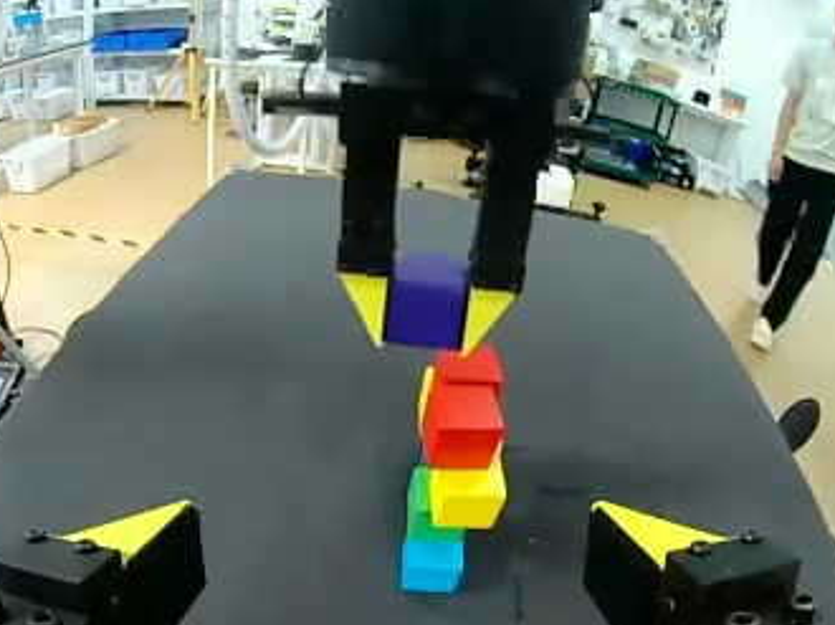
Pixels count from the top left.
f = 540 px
Q: Work out how far the purple cube at x=428, y=297 is from the camera's viewpoint. In cm, please.
A: 21.7
Q: For the log: distance between the yellow cube at x=466, y=499 and the purple cube at x=428, y=297 (cm)?
A: 9.8
Q: The purple cube at x=428, y=297 — how wide is it in reality (cm)?
A: 3.2
Q: Let me know the depth of the yellow cube at x=466, y=499. In cm, please.
A: 24.1
